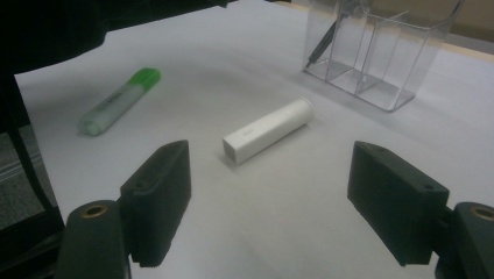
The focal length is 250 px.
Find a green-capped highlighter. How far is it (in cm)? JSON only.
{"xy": [119, 100], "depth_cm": 26.6}
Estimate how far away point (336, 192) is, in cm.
19.1
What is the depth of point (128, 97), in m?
0.274
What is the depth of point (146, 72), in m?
0.308
